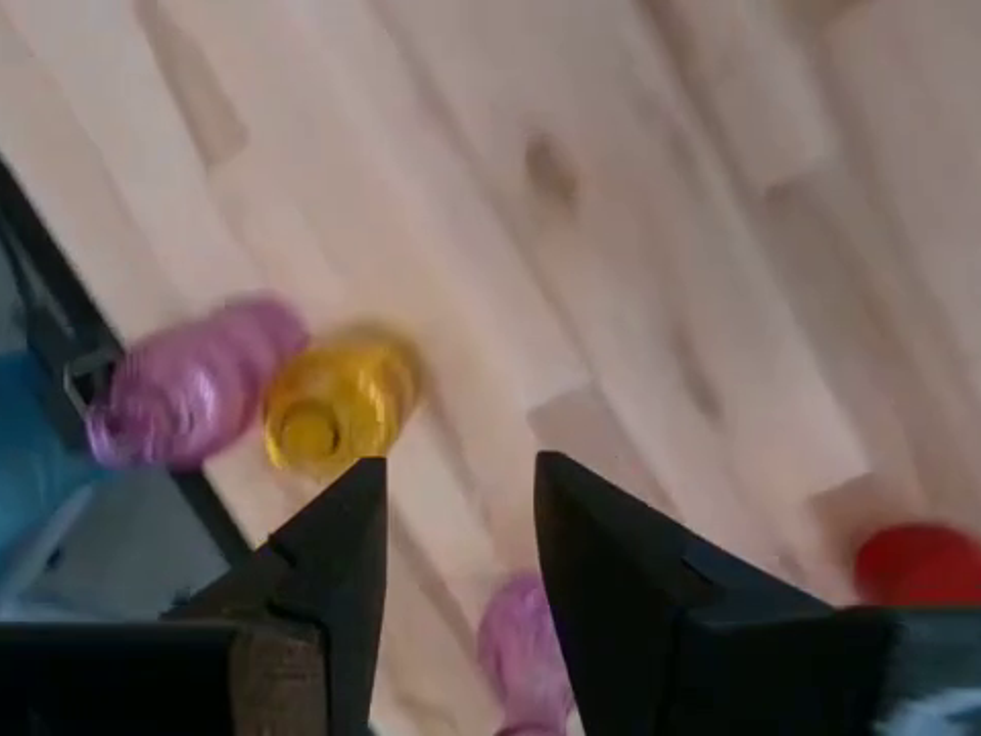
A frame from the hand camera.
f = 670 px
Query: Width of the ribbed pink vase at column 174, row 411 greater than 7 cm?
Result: no
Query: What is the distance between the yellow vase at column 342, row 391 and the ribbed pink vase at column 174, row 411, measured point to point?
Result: 7.0 cm
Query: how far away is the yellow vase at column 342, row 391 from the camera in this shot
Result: 27.7 cm
